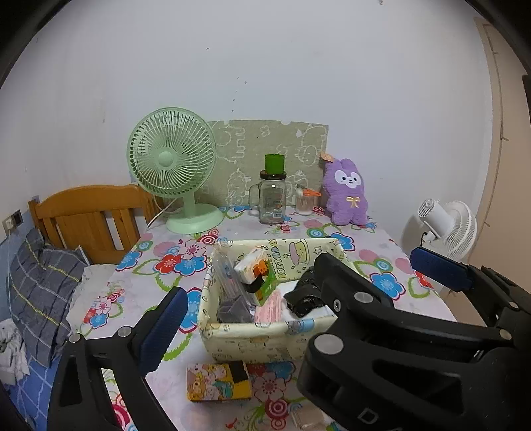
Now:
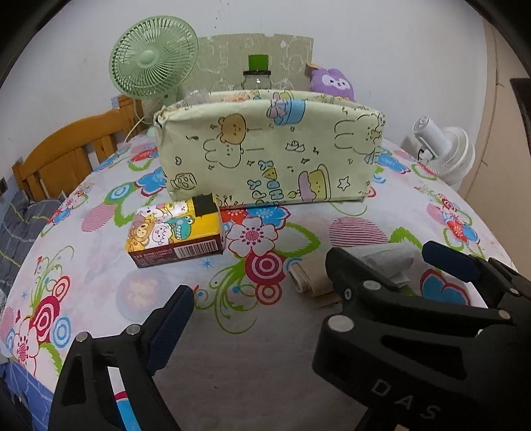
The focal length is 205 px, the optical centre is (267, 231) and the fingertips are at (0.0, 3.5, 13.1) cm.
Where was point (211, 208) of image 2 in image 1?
[243, 375]
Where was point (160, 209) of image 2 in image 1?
[205, 369]
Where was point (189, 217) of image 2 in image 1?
[230, 383]
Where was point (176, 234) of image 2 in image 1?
[222, 395]
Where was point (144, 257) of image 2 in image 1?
[200, 402]
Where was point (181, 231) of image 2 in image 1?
[226, 393]
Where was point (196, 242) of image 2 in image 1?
[235, 399]
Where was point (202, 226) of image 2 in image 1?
[239, 391]
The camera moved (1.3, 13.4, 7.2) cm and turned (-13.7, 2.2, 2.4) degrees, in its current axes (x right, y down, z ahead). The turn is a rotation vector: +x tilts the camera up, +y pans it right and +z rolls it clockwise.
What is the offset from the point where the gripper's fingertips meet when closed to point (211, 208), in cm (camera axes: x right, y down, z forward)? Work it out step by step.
Same point in image 1: (243, 375)
Lens distortion: too large to triangulate
Depth ≈ 15.0 cm
Right of the camera ≈ -4.3 cm
Down from the camera ≈ -1.8 cm
Offset = (right, down, depth) − fingertips = (-4.3, -1.8, 15.0) − (0.0, 3.5, 13.1) = (-4.3, -5.3, 1.9) cm
Is that point where the fingertips would close? no
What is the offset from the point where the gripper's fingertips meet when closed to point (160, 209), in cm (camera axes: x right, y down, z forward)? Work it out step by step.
Same point in image 1: (205, 369)
Lens distortion: too large to triangulate
Depth ≈ 15.1 cm
Right of the camera ≈ -8.8 cm
Down from the camera ≈ -1.9 cm
Offset = (right, down, depth) − fingertips = (-8.8, -1.9, 15.1) − (0.0, 3.5, 13.1) = (-8.8, -5.4, 2.0) cm
Is that point where the fingertips would close? no
